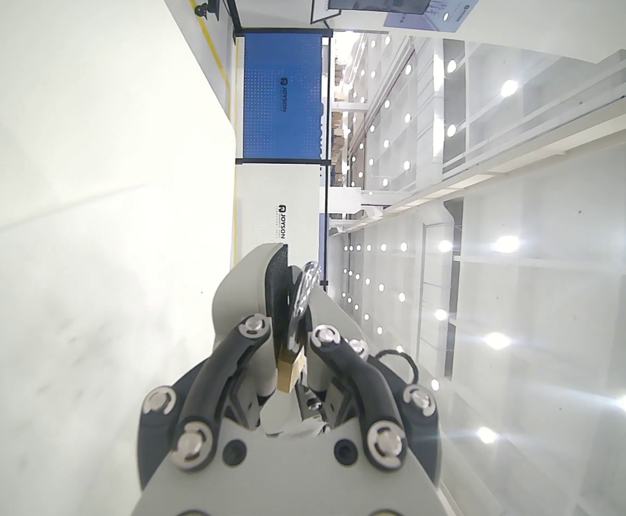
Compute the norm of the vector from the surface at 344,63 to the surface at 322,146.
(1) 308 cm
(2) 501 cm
(2)
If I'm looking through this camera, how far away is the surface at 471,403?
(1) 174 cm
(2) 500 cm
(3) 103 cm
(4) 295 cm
(2)
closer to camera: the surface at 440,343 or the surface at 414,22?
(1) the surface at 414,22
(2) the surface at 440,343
(1)
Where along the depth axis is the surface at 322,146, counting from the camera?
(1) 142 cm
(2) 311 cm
(2)
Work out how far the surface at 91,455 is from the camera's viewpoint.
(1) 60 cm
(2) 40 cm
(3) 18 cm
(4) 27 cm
(3)
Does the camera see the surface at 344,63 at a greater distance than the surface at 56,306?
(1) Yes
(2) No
(1)
